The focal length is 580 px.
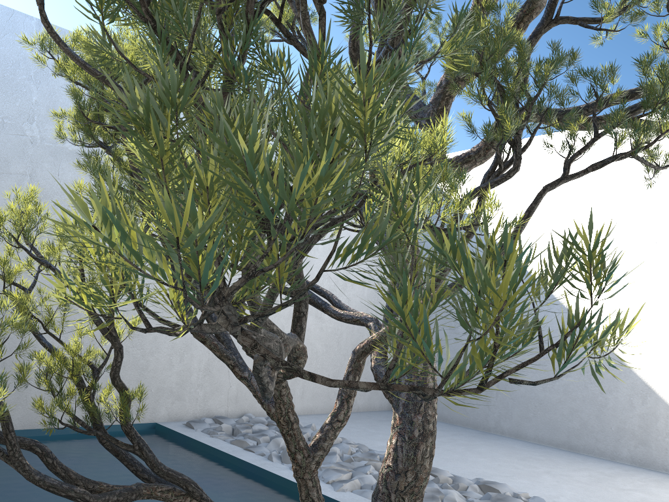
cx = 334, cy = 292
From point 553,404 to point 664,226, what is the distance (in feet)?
5.51

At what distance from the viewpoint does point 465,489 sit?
329 centimetres

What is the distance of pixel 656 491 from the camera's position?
366 cm

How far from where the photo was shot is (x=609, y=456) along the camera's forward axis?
4.55 metres

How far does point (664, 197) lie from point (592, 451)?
2.08 metres

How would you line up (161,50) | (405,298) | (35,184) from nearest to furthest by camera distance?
(405,298) → (161,50) → (35,184)

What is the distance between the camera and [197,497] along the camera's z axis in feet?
5.28

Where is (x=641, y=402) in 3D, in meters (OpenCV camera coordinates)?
(2.35, 0.84, 4.42)

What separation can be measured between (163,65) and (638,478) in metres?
4.53

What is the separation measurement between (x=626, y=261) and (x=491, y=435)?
1.89m

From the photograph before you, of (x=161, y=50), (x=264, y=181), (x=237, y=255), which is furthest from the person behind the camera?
(x=161, y=50)

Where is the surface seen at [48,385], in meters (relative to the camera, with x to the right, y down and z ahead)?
(-0.76, 0.25, 1.54)

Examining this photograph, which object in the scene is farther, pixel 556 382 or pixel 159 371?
pixel 556 382

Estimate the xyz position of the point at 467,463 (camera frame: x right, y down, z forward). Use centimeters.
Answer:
(92, 118, 401)

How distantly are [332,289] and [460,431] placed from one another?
5.90 ft

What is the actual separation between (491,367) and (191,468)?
3436 millimetres

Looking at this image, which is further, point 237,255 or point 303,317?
point 303,317

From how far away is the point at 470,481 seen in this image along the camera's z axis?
11.4 feet

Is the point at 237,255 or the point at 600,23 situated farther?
the point at 600,23

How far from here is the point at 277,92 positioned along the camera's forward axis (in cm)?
57

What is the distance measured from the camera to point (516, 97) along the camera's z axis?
1402 mm

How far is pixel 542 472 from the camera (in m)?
3.93

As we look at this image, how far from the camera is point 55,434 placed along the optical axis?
4.01 metres
